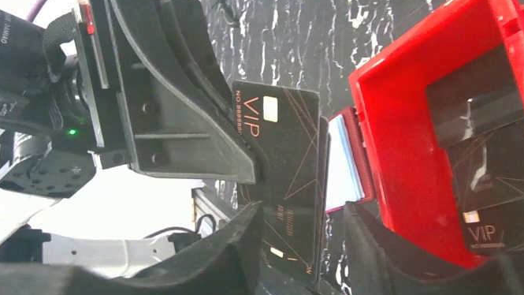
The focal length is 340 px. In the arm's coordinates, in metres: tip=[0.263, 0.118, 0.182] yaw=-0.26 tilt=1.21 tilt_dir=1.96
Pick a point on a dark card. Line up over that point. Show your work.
Dark card: at (276, 110)
Spot straight below the gripper: (318, 205)
Error right in the image ~ -0.011 m
Error up in the image ~ 0.043 m
Image right, in the arm's axes = (cos(yaw), sin(yaw)) = (cos(-0.26), sin(-0.26)) = (0.966, -0.257)
Image up, in the arm's axes = (-sin(yaw), cos(yaw)) = (0.257, 0.966)
Move = error right * image right + error up * image up = -0.011 * (0.966, -0.257) + 0.043 * (0.257, 0.966) = (0.000, 0.044) m
Goal = tip + move = (0.263, 0.118) + (0.000, 0.044) = (0.263, 0.162) m
Distance to move = sqrt(0.000**2 + 0.044**2) = 0.044 m
Already lined up (within 0.02 m)? 0.044 >= 0.02, so no
